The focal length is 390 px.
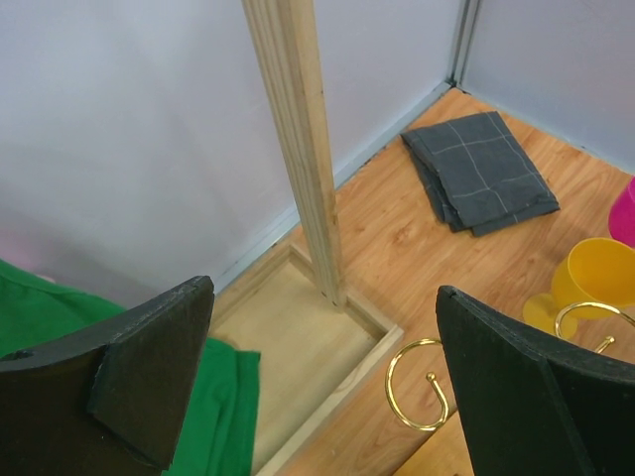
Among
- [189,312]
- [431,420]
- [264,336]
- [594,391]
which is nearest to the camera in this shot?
[594,391]

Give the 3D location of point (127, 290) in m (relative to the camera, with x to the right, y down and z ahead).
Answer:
(-0.274, 0.068, 0.537)

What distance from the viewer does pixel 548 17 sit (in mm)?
659

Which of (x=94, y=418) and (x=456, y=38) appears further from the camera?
(x=456, y=38)

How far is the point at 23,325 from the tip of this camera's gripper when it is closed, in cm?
28.5

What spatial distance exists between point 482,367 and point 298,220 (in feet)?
2.033

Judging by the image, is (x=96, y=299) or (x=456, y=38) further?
(x=456, y=38)

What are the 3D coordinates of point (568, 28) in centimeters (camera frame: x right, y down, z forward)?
(41.5, -36.2, 65.0)

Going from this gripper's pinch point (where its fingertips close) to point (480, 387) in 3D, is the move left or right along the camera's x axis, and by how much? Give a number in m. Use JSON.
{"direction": "right", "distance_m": 0.044}

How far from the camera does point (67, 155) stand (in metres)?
0.372

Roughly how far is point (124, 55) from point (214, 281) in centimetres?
39.9

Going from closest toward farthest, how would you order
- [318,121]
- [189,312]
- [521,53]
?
1. [189,312]
2. [318,121]
3. [521,53]

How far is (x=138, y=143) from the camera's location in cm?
41.9

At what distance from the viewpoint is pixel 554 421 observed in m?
0.073

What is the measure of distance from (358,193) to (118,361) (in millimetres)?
651

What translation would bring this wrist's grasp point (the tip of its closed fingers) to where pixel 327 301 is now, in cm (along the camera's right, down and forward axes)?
(0.7, 7.6, 45.8)

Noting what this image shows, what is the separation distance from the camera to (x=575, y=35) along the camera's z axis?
648 mm

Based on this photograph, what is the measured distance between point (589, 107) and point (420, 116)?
1.012 ft

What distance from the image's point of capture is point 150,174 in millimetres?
452

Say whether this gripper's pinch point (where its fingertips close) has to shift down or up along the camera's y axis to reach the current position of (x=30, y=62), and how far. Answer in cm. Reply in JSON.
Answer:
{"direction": "up", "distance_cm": 16.2}

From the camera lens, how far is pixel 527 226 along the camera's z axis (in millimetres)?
645

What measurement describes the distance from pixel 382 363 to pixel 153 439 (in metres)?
0.490

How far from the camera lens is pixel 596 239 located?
0.444 m

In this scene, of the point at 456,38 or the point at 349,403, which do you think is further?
the point at 456,38

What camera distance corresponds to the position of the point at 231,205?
0.593 meters

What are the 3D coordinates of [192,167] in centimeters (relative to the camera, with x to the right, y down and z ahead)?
(-16.7, -9.5, 49.3)

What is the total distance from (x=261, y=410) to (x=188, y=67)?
0.445 meters
